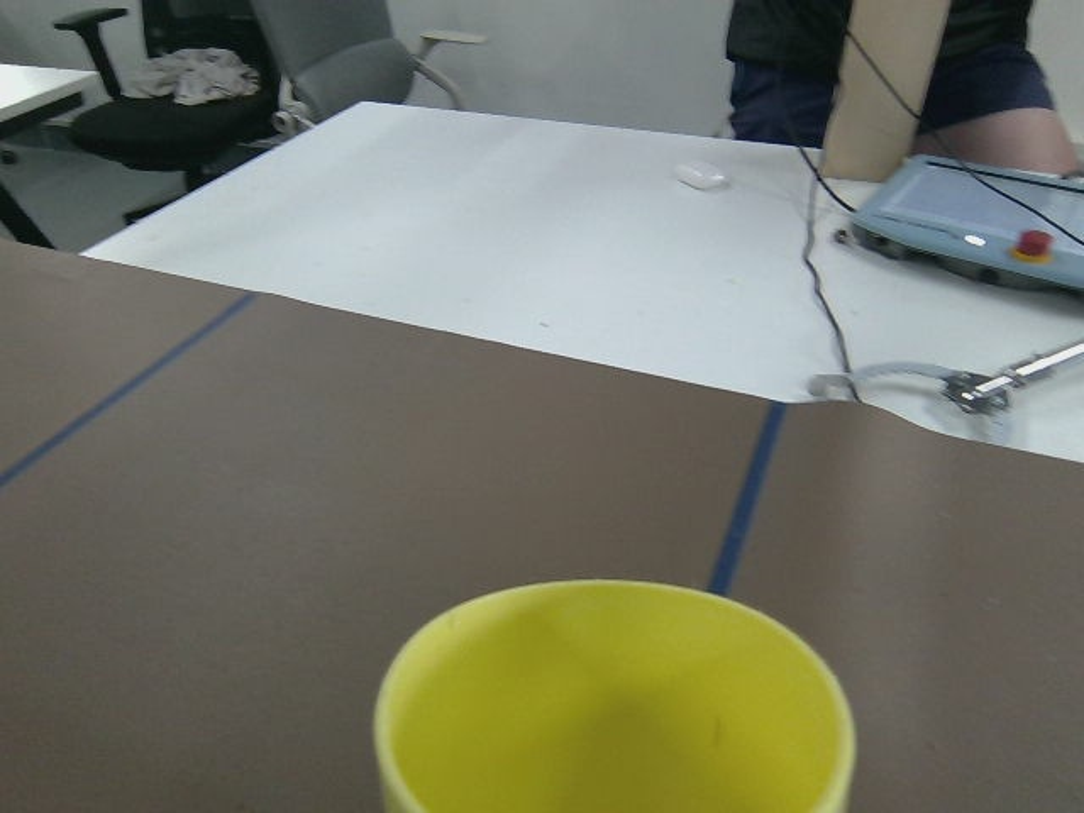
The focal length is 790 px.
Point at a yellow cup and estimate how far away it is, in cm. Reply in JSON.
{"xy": [563, 695], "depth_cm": 15.7}
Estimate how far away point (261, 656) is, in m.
0.36
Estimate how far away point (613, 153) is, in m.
0.91
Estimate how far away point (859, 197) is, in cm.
81.8
